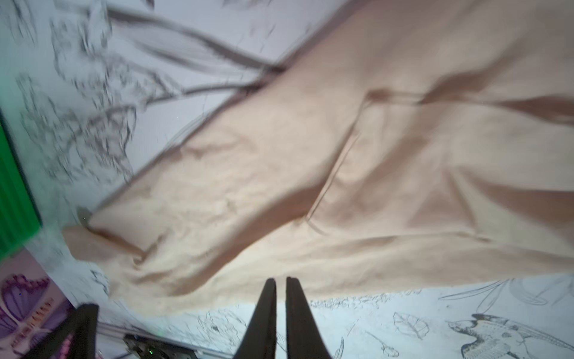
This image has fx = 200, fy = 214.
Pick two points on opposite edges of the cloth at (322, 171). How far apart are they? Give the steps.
True size ≈ 24.6 cm
Opposite edges: (311, 49), (335, 296)
Size in the image = √((335 − 311)² + (296 − 49)²) = 248 px
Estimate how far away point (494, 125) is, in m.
0.14
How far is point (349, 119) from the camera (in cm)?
16.1
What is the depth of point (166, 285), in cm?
33.5
